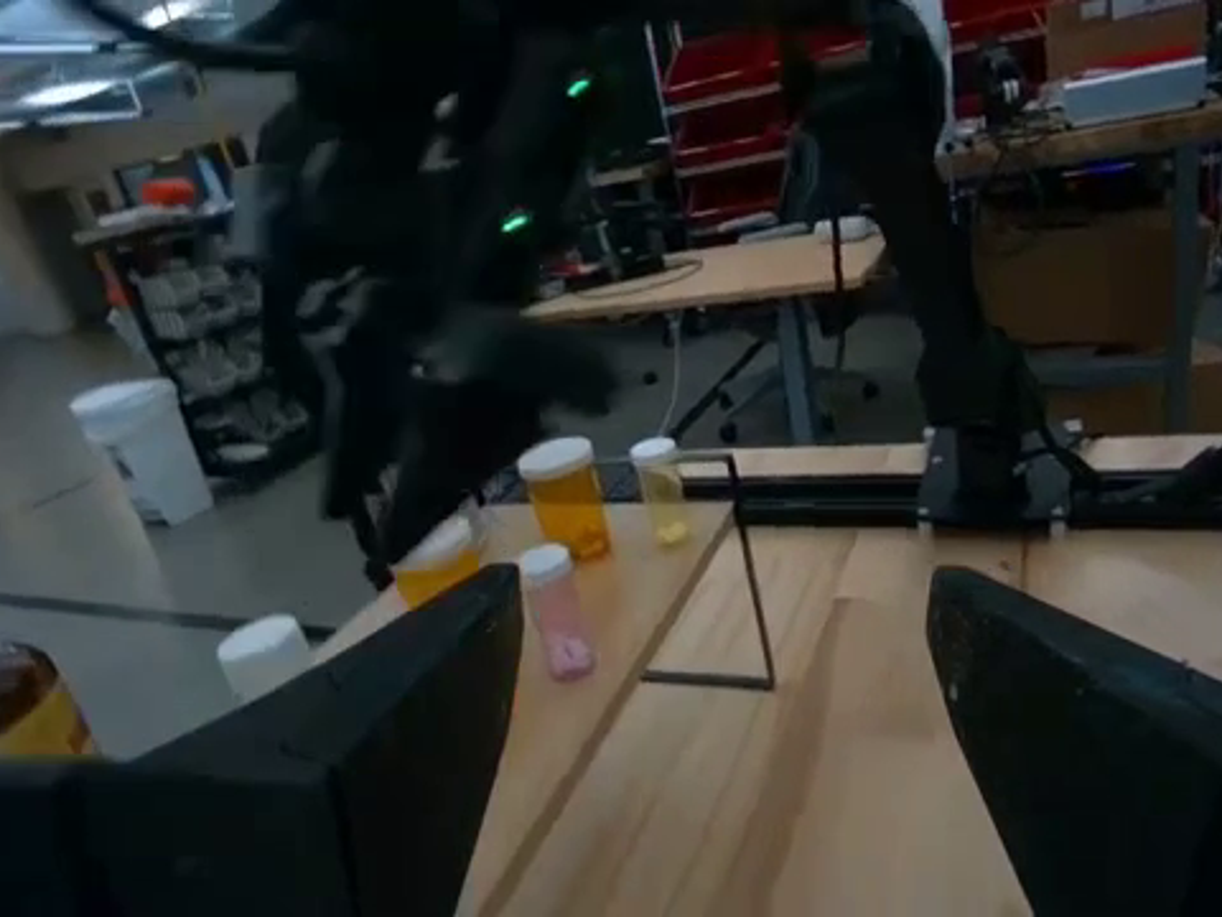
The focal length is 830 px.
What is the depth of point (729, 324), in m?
3.987
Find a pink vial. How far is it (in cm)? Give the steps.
Location: (546, 561)
Edge pixels: (540, 545), (572, 679)
Size in pixels = √((572 − 540)² + (679 − 545)²) = 138 px
Actual size ≈ 6.8 cm
Depth = focal length × actual size ÷ size in pixels = 830 × 6.8 ÷ 138 = 40.9 cm
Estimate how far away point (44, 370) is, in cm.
523.0
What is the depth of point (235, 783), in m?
0.053
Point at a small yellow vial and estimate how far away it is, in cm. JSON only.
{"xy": [653, 454], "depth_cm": 47.6}
